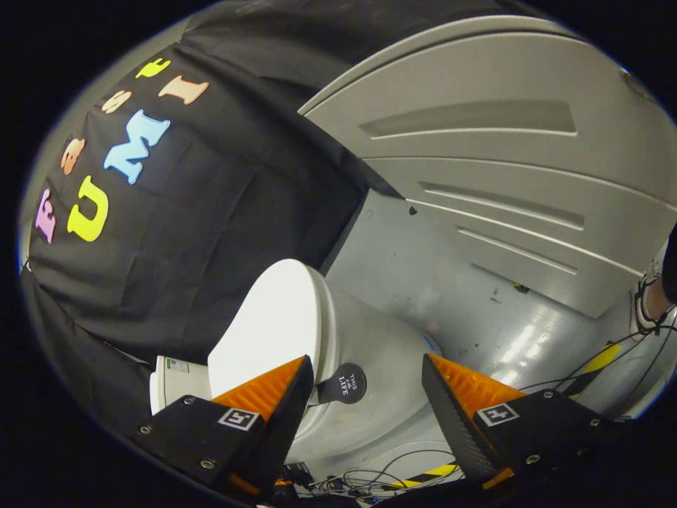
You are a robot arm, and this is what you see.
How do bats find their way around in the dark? Many bats use echolocation, making high-pitched calls and listening for the echoes.
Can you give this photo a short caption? A gripper with orange and black fingers reaches toward a white toilet beside a black curtain with colourful letters.
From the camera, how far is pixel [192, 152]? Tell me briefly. The image puts pixel [192, 152] at a depth of 81.5 centimeters.
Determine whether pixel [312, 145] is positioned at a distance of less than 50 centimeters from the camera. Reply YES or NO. NO
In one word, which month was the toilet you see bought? I can't tell from a photo when the toilet was bought.
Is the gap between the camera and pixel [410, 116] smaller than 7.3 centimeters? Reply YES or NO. NO
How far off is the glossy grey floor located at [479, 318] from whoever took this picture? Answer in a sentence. The estimated depth of the glossy grey floor located at [479, 318] from the camera is 46.1 centimeters.
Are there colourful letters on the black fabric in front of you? Yes, colourful letters are attached to the black fabric.
